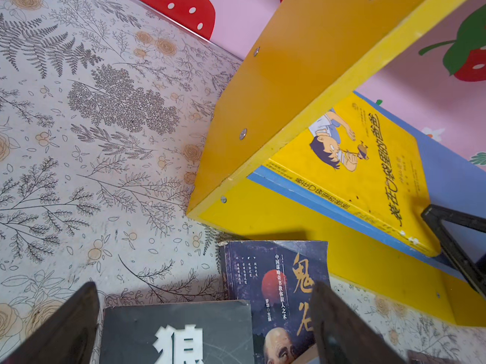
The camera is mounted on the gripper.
**Question:** In the camera image, which way should you not move to go from the cartoon boy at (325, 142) toward the dark-covered book at (185, 332), right or left?
**Answer:** Right.

**Question:** With y growing downward, would a filter keeping objects whose y is smaller than the y of the dark-covered book at (185, 332) keep the cartoon boy?
**Answer:** Yes.

**Question:** If the arm must grab whichever item is horizontally nearer the right edge of the image, which does it take, the dark-covered book at (185, 332) or the yellow book at (353, 159)?
**Answer:** The yellow book.

**Question:** Where, left or right, would the yellow book at (353, 159) be in a left-right mirrored copy of the picture?
**Answer:** Left.

**Question:** Were the photo reflected across its vertical midline, where would the cartoon boy end up, right or left?
**Answer:** Left.

